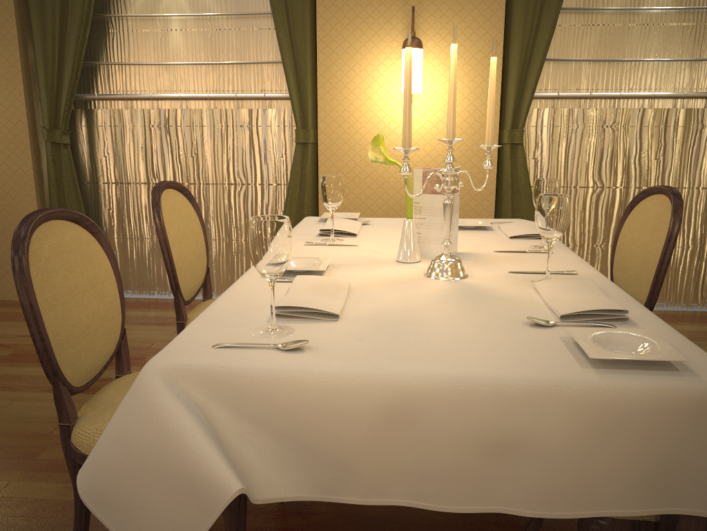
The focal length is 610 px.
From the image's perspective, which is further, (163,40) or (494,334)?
(163,40)

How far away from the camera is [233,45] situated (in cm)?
387

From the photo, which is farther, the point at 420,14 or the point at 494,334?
the point at 420,14

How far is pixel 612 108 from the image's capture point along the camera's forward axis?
3.73m

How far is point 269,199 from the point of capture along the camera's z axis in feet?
13.2

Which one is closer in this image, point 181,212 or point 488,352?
point 488,352

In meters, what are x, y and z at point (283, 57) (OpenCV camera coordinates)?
(-0.42, -1.24, 3.66)

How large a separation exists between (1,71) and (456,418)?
12.9ft

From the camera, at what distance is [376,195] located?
12.4 ft

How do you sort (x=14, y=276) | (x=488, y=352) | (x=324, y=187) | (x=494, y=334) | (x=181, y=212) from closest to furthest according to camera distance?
(x=488, y=352), (x=494, y=334), (x=14, y=276), (x=324, y=187), (x=181, y=212)

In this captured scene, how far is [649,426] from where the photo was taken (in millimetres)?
994

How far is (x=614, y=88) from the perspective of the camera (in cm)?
375

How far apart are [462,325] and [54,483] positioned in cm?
156

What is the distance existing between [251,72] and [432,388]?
10.9ft

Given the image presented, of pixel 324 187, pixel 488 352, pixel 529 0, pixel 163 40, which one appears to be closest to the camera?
pixel 488 352

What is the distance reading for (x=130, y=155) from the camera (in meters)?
4.03

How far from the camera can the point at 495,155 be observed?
366 cm

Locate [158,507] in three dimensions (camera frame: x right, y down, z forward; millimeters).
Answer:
(-317, 392, 994)

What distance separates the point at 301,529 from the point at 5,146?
3323 millimetres

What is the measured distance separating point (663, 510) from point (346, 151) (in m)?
2.96

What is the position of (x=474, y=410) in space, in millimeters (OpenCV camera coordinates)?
(199, 237, 1004)

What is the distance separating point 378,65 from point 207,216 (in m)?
1.48

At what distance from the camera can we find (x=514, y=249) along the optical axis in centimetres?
201
